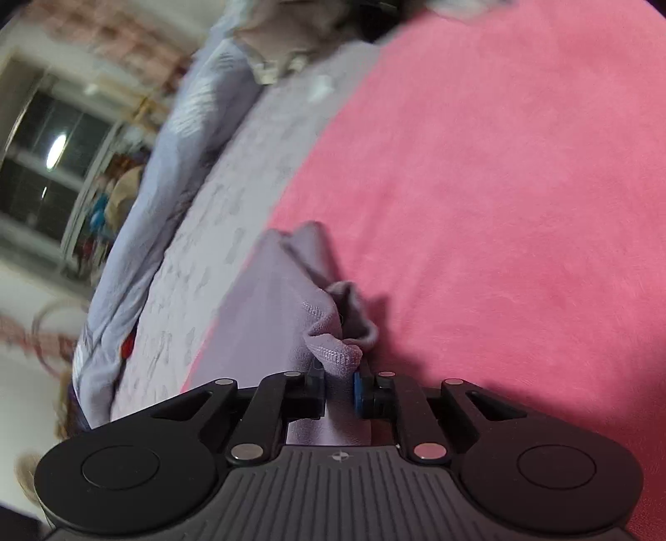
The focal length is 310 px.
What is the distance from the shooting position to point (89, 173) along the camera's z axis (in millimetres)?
1958

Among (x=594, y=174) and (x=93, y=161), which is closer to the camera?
(x=594, y=174)

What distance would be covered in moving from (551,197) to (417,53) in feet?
0.819

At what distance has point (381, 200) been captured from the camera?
0.205 meters

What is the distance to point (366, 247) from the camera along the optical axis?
0.641 ft

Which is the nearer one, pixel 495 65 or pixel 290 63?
pixel 495 65

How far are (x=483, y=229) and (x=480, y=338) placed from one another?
5.3 centimetres

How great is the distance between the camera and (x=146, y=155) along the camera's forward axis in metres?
1.749

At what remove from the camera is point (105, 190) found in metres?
2.066

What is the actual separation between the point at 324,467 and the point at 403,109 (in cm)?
26.4

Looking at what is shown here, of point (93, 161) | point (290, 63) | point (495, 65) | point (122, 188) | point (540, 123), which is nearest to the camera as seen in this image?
point (540, 123)

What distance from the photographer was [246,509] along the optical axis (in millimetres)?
40

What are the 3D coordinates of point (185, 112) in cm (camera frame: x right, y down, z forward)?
(-41.4, -46.1, 65.5)

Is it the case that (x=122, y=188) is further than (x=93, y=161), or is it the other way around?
(x=93, y=161)

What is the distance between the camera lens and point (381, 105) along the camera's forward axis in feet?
0.868

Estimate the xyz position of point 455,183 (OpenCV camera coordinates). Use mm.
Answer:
(64, -58, 162)

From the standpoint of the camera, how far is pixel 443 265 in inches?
5.81

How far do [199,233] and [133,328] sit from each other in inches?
16.70

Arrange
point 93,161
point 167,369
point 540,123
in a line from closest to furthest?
point 540,123 < point 167,369 < point 93,161

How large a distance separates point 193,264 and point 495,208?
487 mm

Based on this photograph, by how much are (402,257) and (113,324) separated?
0.876m

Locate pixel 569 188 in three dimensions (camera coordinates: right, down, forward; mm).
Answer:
(103, -44, 109)

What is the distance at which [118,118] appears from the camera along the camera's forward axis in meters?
1.919
